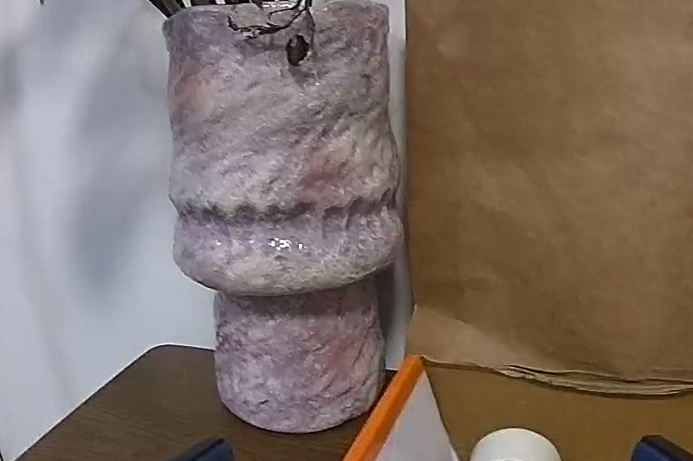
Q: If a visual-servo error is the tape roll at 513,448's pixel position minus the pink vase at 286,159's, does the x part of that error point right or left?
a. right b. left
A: a. right
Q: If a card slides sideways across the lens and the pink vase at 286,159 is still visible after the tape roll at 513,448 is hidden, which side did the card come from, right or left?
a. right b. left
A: a. right
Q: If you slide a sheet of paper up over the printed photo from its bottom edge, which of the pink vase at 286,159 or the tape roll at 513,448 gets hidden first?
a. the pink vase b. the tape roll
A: b. the tape roll
